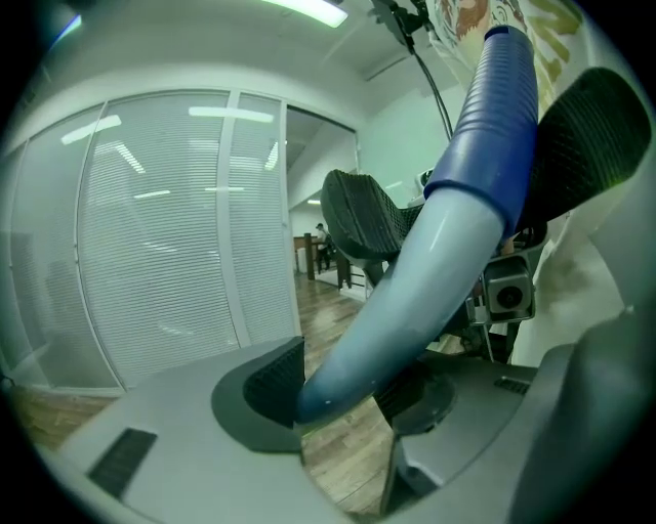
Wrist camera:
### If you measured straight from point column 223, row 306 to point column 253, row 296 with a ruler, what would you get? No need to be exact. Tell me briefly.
~23 cm

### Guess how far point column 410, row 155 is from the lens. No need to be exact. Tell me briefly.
Somewhere near 119 cm.

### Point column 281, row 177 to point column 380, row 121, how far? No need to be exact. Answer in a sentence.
I'd say 130 cm.

